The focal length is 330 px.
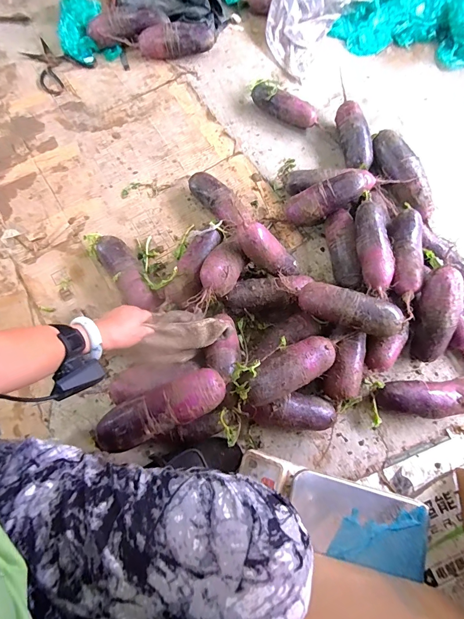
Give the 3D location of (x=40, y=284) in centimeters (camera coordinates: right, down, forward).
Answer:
(-43.6, -5.7, 76.3)

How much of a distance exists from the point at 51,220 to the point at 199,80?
22.45 inches

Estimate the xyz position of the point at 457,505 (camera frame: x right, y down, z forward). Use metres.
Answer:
(0.426, 0.369, 0.631)

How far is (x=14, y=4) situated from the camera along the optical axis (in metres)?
1.021

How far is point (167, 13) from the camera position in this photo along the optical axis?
95.5cm

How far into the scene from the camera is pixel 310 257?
78.6 centimetres

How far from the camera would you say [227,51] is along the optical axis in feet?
3.213

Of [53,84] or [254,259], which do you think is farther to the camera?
[53,84]

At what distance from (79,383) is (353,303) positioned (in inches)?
18.27

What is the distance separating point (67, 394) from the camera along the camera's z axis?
17.73 inches

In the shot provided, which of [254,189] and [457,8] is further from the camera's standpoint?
[457,8]

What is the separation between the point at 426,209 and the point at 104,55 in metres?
0.982

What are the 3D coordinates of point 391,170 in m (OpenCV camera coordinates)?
(0.375, -0.328, 0.788)

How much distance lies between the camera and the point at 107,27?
94.4 cm

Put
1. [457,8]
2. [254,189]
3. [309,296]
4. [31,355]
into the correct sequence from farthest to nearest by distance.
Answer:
[457,8] > [254,189] > [309,296] > [31,355]

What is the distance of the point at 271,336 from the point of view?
2.236 feet

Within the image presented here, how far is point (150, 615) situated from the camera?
0.288 metres

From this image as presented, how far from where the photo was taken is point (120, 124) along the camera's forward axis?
903 mm

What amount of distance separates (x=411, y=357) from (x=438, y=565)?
374 mm

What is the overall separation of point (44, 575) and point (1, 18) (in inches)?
57.32

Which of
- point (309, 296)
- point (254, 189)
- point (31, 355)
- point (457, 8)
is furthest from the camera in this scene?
point (457, 8)

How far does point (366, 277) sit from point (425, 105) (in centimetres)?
63.2

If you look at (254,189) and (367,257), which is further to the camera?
(254,189)
